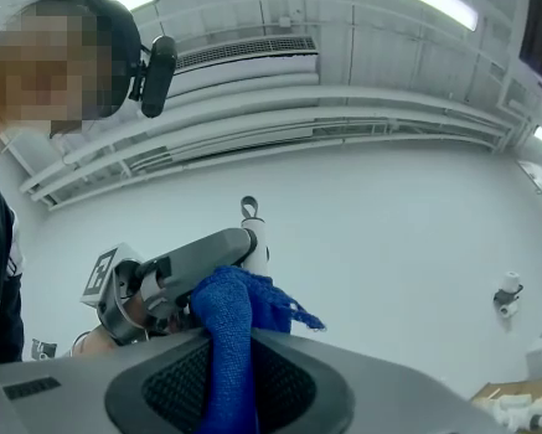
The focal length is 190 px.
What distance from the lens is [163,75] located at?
0.572ft

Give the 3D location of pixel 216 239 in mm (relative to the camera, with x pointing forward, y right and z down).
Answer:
(142, -43, 18)

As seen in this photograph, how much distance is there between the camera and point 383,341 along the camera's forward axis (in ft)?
2.231

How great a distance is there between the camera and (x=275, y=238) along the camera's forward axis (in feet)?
3.531

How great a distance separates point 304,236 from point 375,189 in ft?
2.286

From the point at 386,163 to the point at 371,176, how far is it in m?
0.295

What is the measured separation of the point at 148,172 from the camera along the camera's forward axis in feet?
4.867

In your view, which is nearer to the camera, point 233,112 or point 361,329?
point 361,329

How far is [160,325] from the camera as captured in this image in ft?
0.457

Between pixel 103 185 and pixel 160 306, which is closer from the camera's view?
pixel 160 306

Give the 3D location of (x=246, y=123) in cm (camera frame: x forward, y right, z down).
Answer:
(135.7, -16.9, -71.3)

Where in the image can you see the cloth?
(231,324)

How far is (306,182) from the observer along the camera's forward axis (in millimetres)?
1392

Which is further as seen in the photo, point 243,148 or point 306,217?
point 243,148

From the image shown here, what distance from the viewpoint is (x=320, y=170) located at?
4.871 feet

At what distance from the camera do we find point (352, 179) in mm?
1403

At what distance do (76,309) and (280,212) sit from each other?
156.6 cm

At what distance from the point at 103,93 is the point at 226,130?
4.382 feet
